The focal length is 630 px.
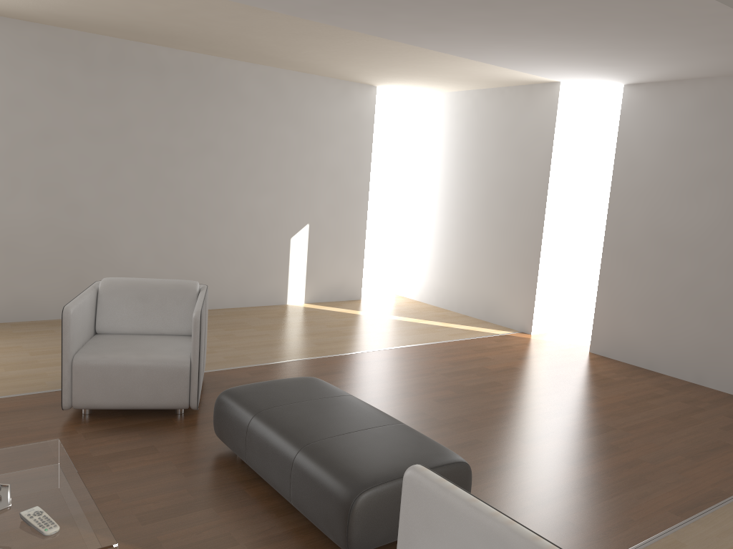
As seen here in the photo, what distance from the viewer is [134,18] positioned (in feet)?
16.2

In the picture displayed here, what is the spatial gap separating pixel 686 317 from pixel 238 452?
4045 mm

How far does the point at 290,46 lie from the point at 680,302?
13.2ft

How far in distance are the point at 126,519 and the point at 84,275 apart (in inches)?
150

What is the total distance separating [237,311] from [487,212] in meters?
2.97

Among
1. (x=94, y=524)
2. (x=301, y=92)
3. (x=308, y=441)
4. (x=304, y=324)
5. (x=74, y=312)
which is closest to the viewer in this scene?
(x=94, y=524)

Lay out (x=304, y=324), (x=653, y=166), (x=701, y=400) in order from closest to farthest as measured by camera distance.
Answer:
1. (x=701, y=400)
2. (x=653, y=166)
3. (x=304, y=324)

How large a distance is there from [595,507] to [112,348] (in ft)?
9.19

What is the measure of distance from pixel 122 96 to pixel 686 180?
16.6ft

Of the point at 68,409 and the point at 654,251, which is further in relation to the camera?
the point at 654,251

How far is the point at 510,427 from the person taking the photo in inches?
158

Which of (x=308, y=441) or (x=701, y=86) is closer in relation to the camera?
(x=308, y=441)

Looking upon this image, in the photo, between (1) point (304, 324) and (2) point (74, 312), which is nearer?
(2) point (74, 312)

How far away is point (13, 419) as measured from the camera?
359 cm

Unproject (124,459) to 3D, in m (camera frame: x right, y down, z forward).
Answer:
(-1.22, 0.93, 3.21)

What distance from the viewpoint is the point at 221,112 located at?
6471 millimetres

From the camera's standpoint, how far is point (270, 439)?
2886 mm

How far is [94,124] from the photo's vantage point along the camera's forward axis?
19.0ft

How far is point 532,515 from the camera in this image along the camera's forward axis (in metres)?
2.96

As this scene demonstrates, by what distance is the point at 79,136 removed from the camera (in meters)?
5.72

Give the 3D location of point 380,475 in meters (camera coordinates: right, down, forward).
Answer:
(0.06, 0.79, 2.50)

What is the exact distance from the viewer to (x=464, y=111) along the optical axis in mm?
7369

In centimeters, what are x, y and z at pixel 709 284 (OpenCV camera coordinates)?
(281, 9, 521)
